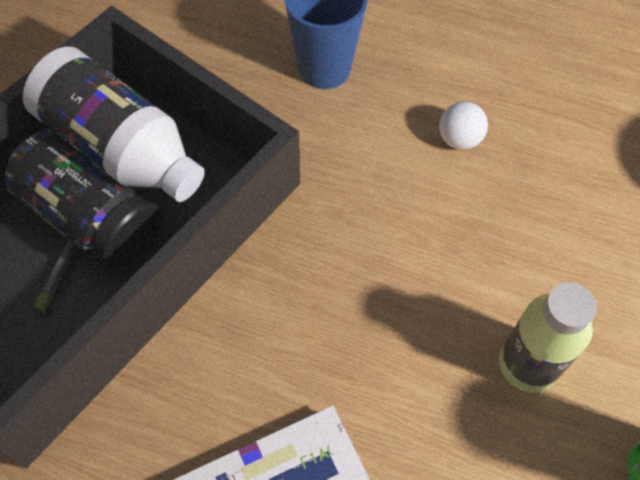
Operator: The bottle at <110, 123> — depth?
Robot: Its depth is about 56.5 cm.
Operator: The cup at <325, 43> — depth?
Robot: Its depth is about 65.0 cm.
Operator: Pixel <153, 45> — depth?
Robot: Its depth is about 64.0 cm.
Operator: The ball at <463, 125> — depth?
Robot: Its depth is about 65.4 cm.
